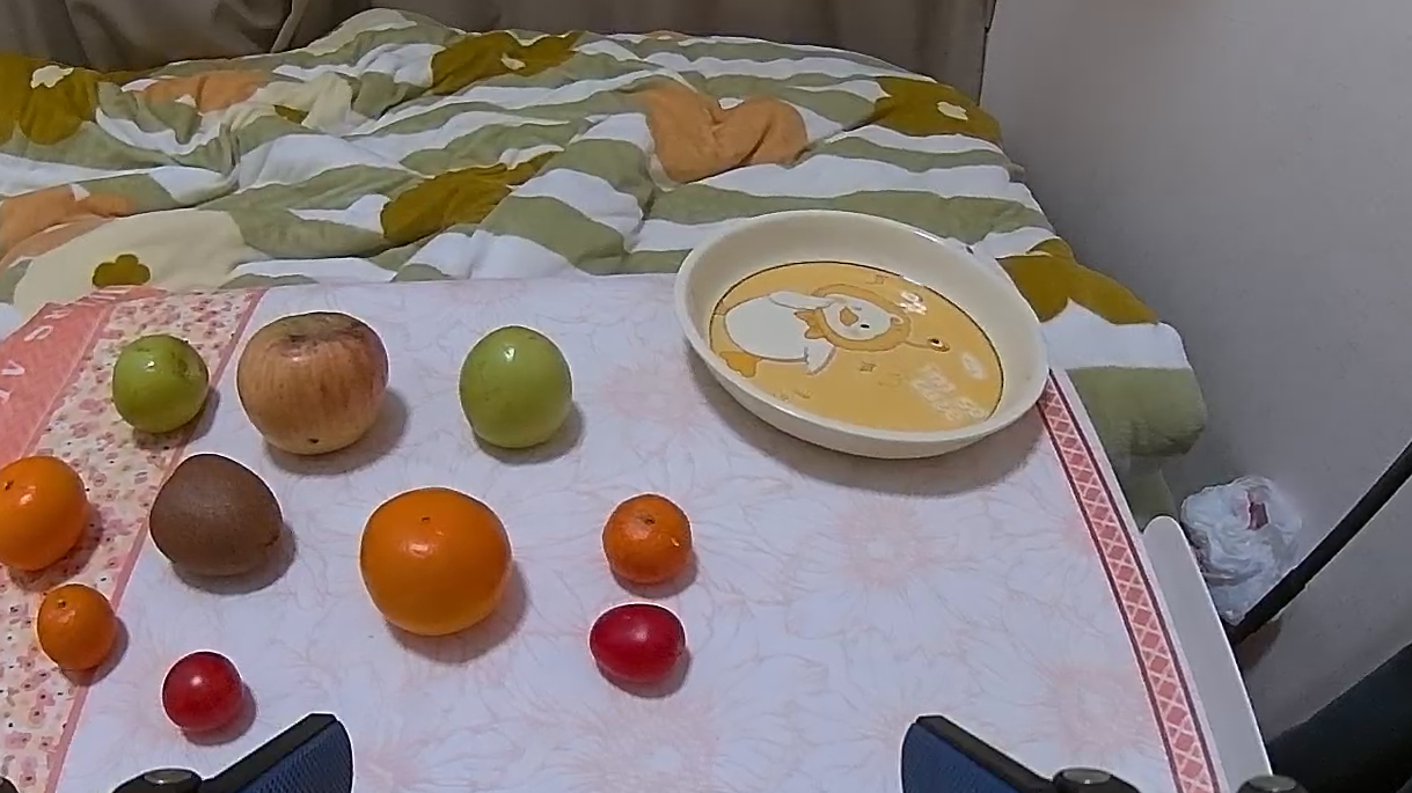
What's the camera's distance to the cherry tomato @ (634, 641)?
31.6 cm
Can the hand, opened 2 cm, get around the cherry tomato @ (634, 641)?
no
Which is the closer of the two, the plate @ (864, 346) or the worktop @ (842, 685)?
the worktop
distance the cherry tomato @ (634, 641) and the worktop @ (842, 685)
8.5 cm
